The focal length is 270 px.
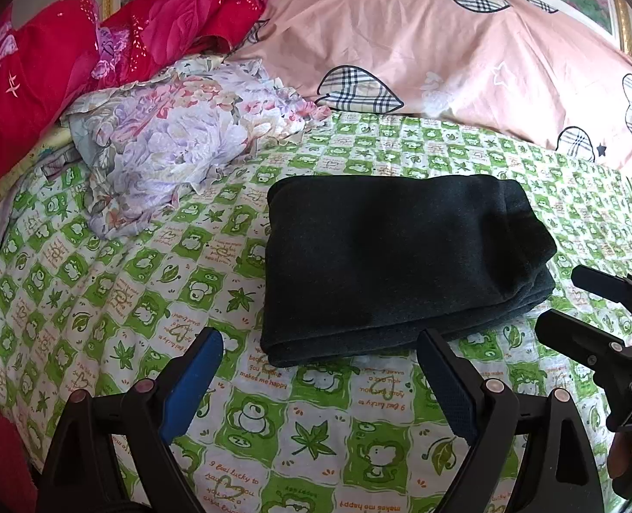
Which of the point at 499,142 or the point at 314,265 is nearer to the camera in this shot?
the point at 314,265

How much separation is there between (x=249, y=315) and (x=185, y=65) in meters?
0.514

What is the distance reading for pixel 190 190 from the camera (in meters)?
0.335

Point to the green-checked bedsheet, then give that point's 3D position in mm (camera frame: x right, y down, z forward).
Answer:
[316, 442], at (0, 110, 131)

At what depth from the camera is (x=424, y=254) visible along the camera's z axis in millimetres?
174

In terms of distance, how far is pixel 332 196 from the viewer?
20.9 cm

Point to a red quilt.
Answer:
(43,74)

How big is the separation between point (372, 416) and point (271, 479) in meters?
0.074

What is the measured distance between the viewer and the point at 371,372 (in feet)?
0.543

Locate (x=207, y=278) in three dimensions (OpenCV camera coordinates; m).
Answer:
(-0.102, 0.021, 0.235)

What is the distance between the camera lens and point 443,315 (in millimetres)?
152

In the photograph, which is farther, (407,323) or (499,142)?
(499,142)

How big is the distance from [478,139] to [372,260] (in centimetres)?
42.0

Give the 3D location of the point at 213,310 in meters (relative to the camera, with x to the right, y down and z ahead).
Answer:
(-0.086, 0.045, 0.208)

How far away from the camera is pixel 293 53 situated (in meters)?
0.447

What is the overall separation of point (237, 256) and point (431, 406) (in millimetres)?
213

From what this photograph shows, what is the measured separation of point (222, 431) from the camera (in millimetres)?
134

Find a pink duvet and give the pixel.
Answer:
(476, 40)

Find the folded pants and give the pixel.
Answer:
(394, 264)

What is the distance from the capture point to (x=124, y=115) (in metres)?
0.267

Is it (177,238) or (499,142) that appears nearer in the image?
(177,238)
